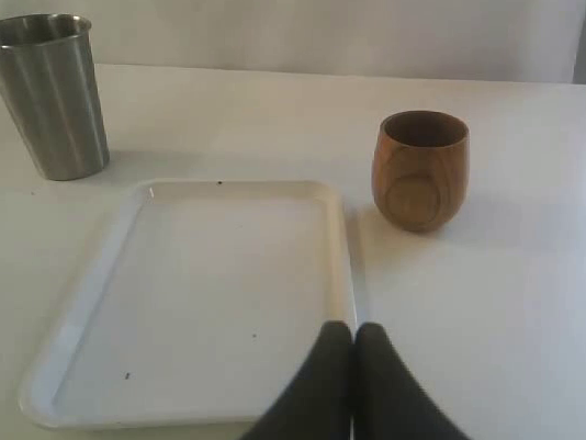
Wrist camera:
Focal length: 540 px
Sorting the image centre and the wooden cup by x descending, which comes first, the centre or the object?
Answer: The object.
If the white tray at column 200, row 303 is the target, which direction of camera turn would correct the aim, right or left?
Answer: Left.
